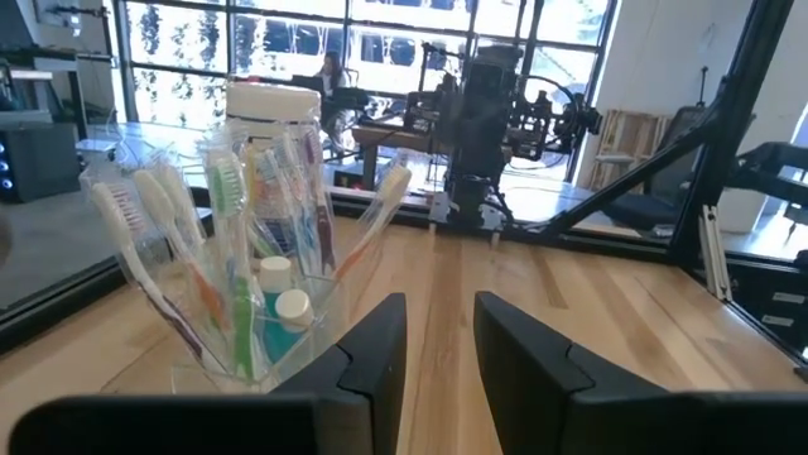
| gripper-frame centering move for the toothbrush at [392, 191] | 2.2 centimetres left, 2.1 centimetres down |
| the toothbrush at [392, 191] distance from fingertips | 20.5 centimetres |
